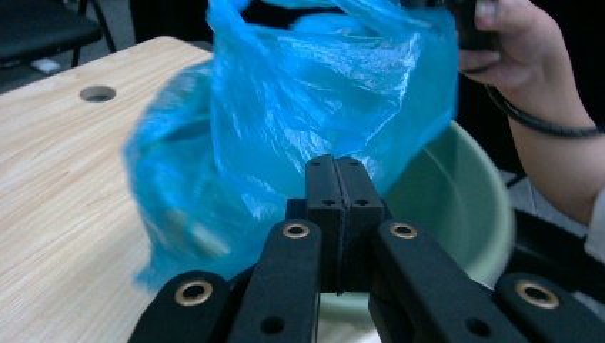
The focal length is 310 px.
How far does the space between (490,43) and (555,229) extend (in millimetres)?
343

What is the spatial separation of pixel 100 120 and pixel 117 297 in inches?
10.99

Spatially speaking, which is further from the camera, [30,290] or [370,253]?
[30,290]

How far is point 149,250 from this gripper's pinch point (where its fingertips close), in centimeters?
28.1

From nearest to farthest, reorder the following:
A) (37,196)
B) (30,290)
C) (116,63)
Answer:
(30,290)
(37,196)
(116,63)

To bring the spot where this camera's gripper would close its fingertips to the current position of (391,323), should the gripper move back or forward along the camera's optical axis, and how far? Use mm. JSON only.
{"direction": "back", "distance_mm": 42}

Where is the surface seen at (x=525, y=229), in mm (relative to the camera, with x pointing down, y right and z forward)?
(83, 323, 445)

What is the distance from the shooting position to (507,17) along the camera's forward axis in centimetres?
23.8

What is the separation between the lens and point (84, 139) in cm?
41.6

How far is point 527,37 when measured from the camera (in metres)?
0.26

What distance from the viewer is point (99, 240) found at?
32.0 centimetres

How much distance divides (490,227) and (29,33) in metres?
1.20

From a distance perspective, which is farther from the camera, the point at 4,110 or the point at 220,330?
the point at 4,110

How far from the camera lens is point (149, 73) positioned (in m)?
0.56

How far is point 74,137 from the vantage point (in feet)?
1.36

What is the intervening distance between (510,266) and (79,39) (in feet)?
4.09

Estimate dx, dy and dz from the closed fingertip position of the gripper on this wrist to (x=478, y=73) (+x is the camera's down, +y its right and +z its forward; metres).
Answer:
(-0.102, 0.159, 0.181)

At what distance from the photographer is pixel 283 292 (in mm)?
55

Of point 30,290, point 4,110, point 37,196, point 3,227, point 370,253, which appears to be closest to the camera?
point 370,253

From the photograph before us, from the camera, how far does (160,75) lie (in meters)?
0.56

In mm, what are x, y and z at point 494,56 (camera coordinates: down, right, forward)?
(-104, 172, 276)

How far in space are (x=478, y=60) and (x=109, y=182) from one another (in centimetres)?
42.2

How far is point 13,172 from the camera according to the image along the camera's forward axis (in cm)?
35.7

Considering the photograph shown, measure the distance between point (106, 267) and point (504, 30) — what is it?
0.41 metres

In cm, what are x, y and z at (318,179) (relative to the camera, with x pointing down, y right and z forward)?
(0.2, 0.5, 9.7)

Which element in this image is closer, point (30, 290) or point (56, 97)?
point (30, 290)

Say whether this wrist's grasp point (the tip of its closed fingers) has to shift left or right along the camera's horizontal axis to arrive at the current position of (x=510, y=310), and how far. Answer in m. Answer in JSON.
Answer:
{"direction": "right", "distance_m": 0.027}
